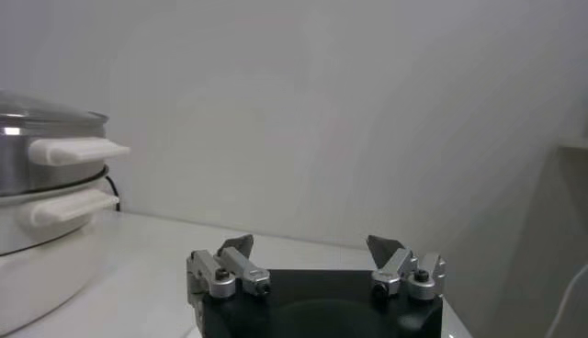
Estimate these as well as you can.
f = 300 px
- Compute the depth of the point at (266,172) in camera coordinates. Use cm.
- Approximately 62.1 cm.
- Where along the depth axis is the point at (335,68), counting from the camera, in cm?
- Approximately 57.3 cm.
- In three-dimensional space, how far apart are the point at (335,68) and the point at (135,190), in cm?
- Approximately 50.0 cm.
